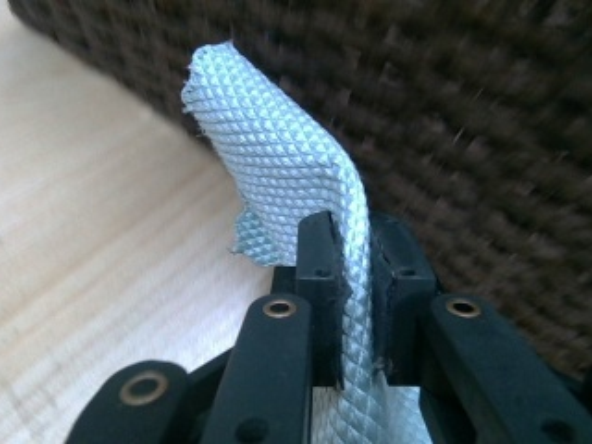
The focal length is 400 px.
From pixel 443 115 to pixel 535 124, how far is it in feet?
0.077

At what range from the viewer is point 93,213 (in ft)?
0.575

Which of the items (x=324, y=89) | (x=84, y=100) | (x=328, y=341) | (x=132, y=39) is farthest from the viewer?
(x=84, y=100)

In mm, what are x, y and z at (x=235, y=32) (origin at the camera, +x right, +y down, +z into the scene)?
(-20, -62, 132)

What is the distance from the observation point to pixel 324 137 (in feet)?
0.326

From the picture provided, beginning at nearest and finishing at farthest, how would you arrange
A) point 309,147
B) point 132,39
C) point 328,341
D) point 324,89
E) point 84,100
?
1. point 328,341
2. point 309,147
3. point 324,89
4. point 132,39
5. point 84,100

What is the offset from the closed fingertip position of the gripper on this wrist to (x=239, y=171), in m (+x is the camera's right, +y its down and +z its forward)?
(-0.030, -0.023, 0.007)

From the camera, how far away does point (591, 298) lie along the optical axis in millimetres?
117

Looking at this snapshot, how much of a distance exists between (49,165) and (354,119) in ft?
0.471

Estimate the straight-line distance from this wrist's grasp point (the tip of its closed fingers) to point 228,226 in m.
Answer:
0.073

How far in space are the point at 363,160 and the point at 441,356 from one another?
8.7 cm

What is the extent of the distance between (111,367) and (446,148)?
0.136m

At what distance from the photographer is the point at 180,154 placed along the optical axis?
0.191 m

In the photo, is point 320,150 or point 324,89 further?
point 324,89

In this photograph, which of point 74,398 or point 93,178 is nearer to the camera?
point 74,398

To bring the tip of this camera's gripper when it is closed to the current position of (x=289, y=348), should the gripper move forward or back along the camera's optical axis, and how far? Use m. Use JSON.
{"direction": "back", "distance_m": 0.051}

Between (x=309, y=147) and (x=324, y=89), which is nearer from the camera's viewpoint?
(x=309, y=147)

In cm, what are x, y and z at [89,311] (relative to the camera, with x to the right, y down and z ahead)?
(-7.9, 3.4, 15.5)

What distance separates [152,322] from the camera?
6.05 inches

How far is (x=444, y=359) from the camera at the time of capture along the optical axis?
65 millimetres

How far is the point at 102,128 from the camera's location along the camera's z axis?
19.7 cm

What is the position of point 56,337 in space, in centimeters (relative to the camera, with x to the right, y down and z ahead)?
(-8.9, 4.3, 15.1)

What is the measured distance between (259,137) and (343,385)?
63 millimetres

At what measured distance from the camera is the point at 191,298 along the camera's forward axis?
0.520 feet

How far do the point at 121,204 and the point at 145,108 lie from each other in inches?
2.21

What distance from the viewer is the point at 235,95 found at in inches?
4.21

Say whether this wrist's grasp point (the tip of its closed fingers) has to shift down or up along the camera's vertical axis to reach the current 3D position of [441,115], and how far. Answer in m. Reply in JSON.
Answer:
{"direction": "up", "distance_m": 0.037}
